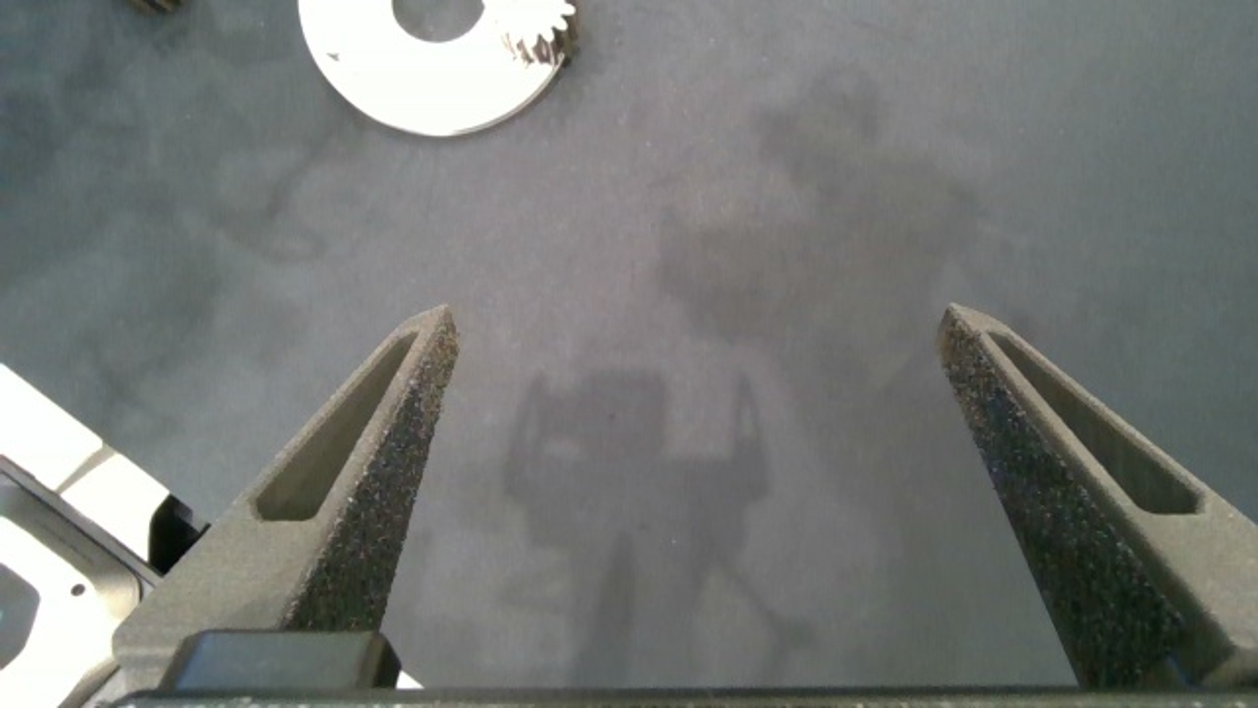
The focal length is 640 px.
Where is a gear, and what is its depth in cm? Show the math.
Location: (553, 42)
Opposite edges: (500, 32), (574, 32)
Span in the image = 574 - 500 = 74 px
Real span ~ 3.5 cm
Distance from the camera = focal length * real span / span in the image = 640 * 3.5 / 74 = 30.3 cm
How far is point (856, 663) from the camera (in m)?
0.32
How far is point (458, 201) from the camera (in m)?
0.32
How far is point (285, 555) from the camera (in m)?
0.07
